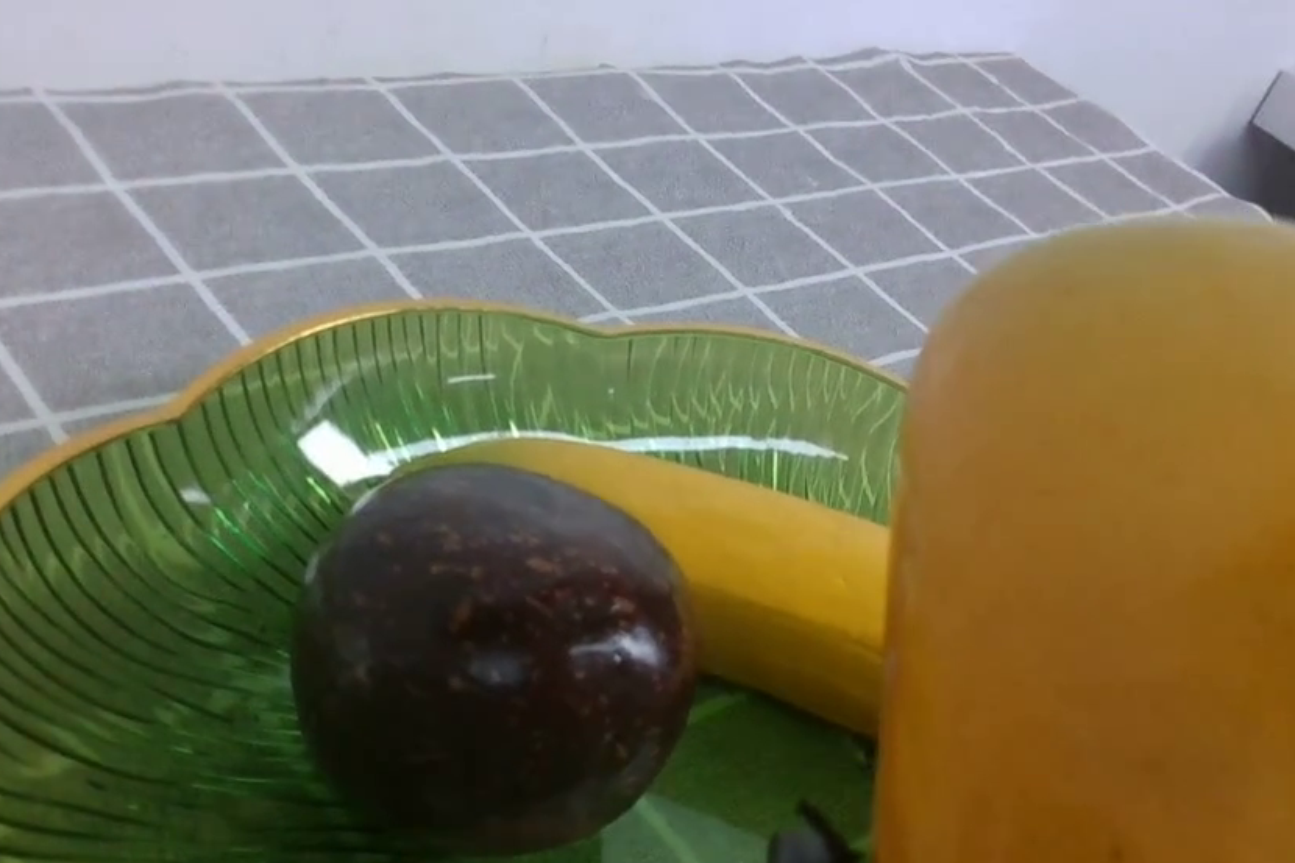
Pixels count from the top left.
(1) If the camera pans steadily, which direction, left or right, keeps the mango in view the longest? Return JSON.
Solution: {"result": "right"}
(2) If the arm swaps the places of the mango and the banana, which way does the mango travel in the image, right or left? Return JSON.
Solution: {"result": "left"}
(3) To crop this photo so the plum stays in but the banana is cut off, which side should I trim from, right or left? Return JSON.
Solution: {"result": "right"}
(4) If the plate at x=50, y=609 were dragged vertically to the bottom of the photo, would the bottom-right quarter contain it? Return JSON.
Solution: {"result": "no"}
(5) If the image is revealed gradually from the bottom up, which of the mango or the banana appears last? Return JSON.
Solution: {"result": "the banana"}
